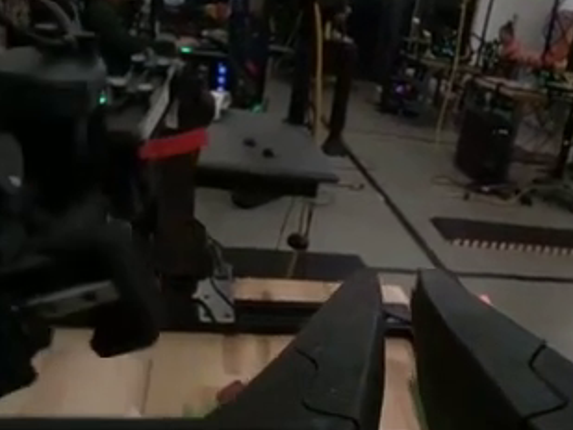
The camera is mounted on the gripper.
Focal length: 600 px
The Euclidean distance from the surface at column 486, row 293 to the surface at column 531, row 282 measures 0.35 m.
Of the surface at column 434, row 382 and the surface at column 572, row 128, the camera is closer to the surface at column 434, row 382.
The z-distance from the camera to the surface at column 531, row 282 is 3.15 m.
